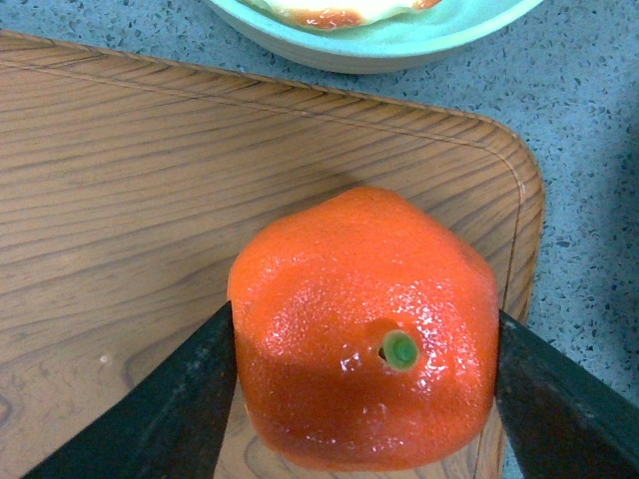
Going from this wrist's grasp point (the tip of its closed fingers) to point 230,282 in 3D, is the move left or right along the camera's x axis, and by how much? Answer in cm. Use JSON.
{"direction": "left", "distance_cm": 3.2}

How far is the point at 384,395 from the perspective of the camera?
81 millimetres

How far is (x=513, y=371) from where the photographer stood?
3.28 inches

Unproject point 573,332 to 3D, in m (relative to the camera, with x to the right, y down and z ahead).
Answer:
(0.101, 0.035, 0.156)

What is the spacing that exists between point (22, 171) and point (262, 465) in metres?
0.134

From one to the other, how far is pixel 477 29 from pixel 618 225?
0.360 ft

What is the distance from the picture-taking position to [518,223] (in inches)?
5.71

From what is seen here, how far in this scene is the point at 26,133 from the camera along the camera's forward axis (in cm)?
13.7

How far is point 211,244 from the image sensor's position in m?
0.140

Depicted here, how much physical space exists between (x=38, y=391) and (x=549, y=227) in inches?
7.84

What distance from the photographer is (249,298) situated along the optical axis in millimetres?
90

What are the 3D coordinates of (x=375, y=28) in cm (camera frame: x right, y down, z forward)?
(2.0, -7.4, 13.5)

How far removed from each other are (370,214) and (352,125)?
6.2 cm

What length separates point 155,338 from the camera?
0.458 feet

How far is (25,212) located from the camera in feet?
0.450

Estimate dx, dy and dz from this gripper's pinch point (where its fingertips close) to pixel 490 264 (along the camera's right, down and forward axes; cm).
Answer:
(5.2, -1.1, 4.2)

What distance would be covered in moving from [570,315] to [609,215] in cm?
4.3

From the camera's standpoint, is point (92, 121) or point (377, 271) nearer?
point (377, 271)

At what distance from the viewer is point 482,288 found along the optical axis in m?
0.087

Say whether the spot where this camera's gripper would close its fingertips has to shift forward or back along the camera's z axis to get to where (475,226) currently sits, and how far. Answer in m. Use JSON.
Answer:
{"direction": "forward", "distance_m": 0.042}

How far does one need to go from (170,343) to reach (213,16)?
0.124m

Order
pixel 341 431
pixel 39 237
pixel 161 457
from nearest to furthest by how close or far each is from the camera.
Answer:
pixel 161 457 → pixel 341 431 → pixel 39 237

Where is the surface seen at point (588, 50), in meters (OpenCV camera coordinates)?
(0.109, -0.079, 0.160)

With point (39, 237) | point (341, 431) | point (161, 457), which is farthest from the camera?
point (39, 237)

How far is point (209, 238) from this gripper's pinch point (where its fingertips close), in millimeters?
66

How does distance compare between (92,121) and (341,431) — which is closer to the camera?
(341,431)

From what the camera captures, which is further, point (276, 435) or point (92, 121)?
point (92, 121)
